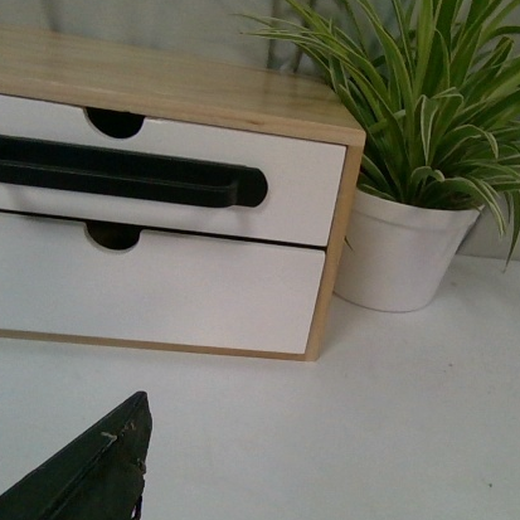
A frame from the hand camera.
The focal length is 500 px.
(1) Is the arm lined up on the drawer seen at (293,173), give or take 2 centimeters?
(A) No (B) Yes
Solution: (A)
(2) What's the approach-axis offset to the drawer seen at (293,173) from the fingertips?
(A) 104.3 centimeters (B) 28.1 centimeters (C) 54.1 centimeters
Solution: (B)
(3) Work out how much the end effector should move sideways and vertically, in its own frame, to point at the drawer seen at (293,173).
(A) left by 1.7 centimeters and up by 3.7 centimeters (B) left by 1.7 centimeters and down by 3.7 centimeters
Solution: (B)
